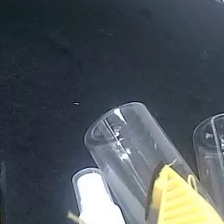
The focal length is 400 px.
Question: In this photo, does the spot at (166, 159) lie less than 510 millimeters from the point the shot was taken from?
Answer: yes

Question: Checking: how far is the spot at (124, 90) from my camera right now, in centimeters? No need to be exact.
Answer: 29 centimeters

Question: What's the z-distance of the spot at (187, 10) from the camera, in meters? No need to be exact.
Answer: 0.41 meters

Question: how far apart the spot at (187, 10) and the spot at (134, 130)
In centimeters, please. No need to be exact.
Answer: 23 centimeters

